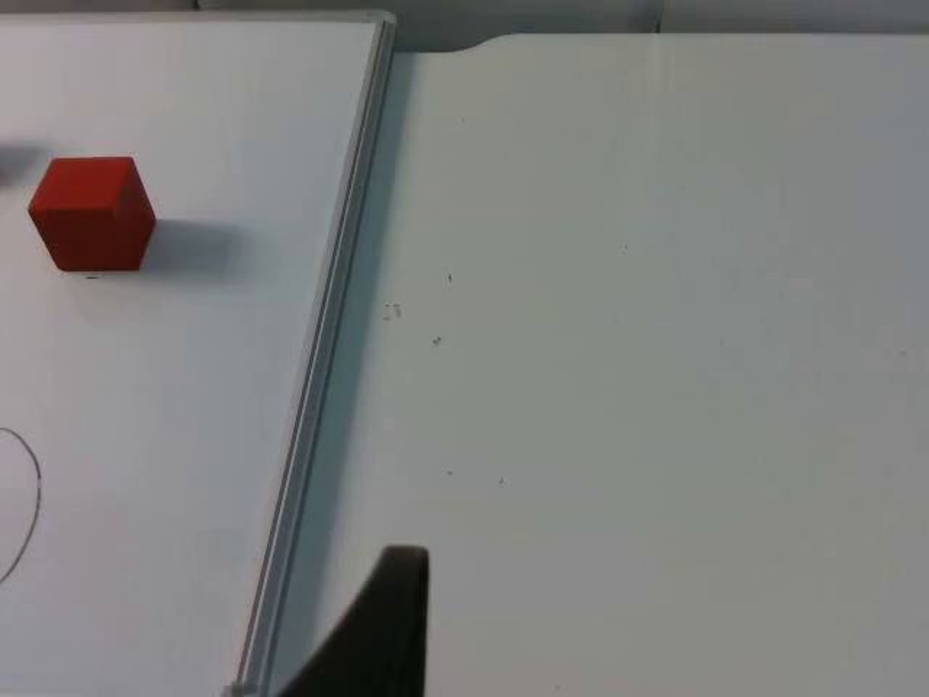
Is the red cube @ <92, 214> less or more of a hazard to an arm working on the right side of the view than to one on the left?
less
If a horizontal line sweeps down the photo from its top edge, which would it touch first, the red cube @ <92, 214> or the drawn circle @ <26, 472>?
the red cube
